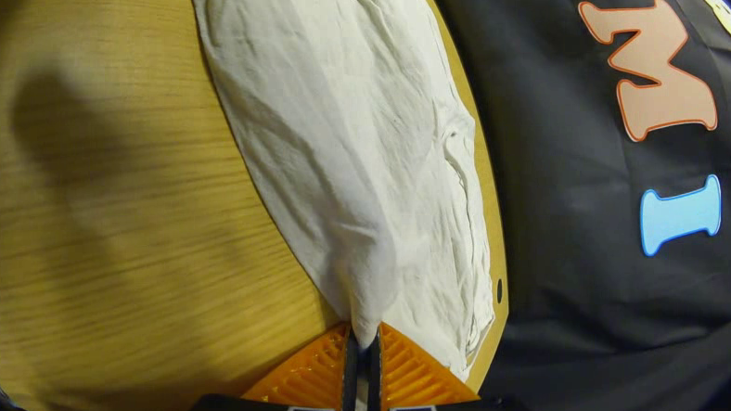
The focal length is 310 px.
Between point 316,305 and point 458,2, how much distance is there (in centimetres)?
76.2

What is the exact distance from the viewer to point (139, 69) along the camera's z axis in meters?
0.07

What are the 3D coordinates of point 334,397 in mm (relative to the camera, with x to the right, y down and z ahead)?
(-9, 68, 75)

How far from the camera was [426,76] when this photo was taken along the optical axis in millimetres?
208

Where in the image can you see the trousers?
[339,100]

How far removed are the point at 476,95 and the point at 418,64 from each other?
51.6cm

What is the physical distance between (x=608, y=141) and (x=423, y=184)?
23.72 inches

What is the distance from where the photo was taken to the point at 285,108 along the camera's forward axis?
0.11 m

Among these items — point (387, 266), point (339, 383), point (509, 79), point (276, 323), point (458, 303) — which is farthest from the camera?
point (509, 79)

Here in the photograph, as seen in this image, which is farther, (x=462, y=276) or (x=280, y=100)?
(x=462, y=276)

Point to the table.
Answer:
(116, 211)

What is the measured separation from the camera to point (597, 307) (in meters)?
0.56

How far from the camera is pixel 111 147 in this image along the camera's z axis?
62mm

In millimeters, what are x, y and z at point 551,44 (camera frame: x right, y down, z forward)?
(421, -406, 482)

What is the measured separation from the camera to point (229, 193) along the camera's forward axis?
3.84 inches

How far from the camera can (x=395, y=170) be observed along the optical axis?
0.622ft

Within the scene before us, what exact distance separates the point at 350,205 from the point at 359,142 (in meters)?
0.06

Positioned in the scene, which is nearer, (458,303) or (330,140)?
(330,140)

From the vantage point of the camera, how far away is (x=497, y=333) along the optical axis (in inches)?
21.20
